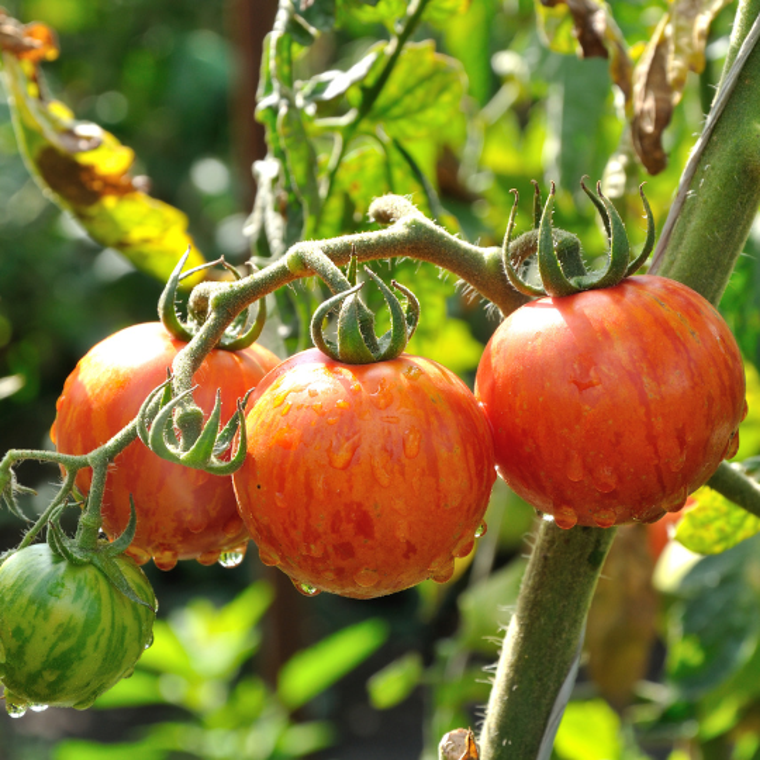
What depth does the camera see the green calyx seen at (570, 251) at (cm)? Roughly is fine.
Somewhere near 27 cm.
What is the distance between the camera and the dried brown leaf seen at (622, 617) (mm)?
I'd estimate 454 mm.
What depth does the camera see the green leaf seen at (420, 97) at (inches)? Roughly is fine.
It's about 14 in away.
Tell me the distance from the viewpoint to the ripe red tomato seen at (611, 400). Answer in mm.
The ripe red tomato seen at (611, 400) sits about 246 mm away.
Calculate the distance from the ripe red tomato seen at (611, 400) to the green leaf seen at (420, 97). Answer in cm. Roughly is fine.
Estimated: 15 cm.
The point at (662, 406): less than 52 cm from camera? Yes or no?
Yes
